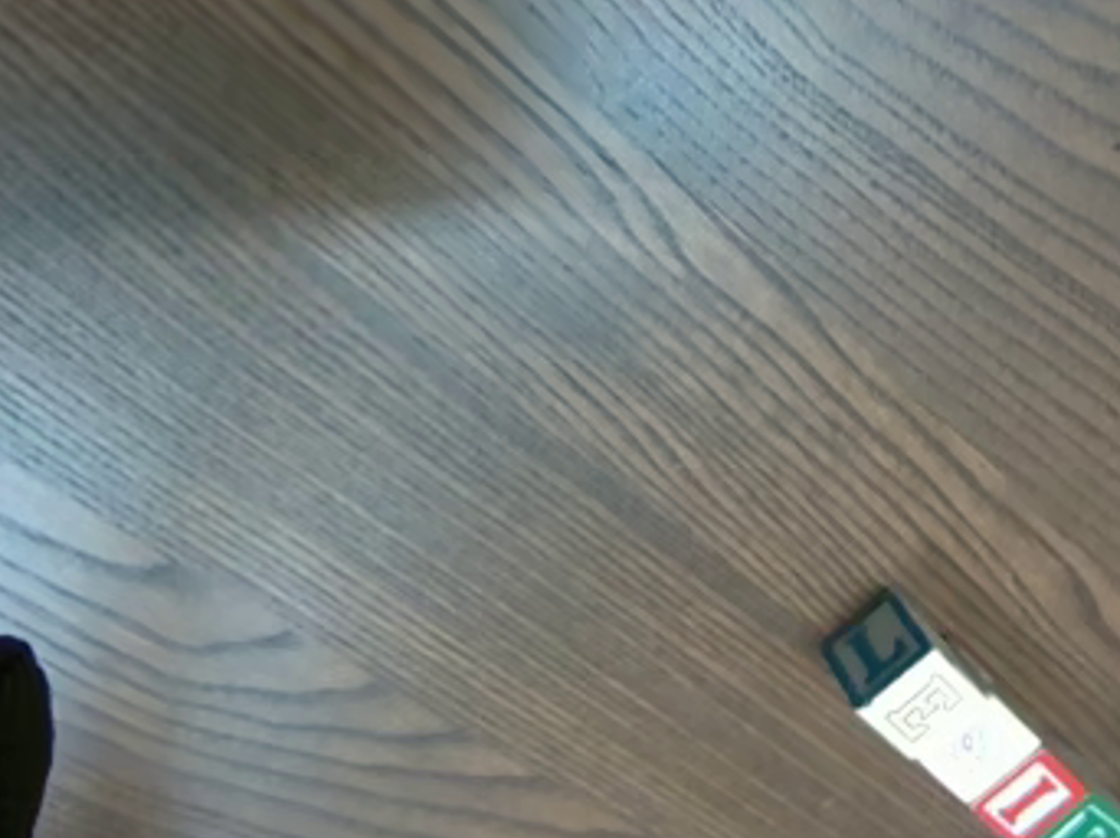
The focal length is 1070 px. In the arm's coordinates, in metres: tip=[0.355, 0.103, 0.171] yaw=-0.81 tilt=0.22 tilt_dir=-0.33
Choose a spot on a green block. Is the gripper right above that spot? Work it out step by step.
Green block: pixel (1098, 829)
Where the gripper would land: (442, 214)
Gap right in the image ≈ 0.202 m
Gap up in the image ≈ -0.206 m
Image right, in the arm's axes = (cos(yaw), sin(yaw)) = (cos(-0.81), sin(-0.81)) = (0.689, -0.724)
Image up, in the arm's axes = (-sin(yaw), cos(yaw)) = (0.724, 0.689)
Move = gap right · image right + gap up · image up = 0.202 · (0.689, -0.724) + (-0.206) · (0.724, 0.689) = (-0.010, -0.288) m
Target = tip + move = (0.355, 0.103) + (-0.010, -0.288) = (0.345, -0.185) m
Length of the move = √((-0.010)² + (-0.288)²) = 0.288 m
Lined up (within 0.02 m)? 0.288 ≥ 0.02, so no
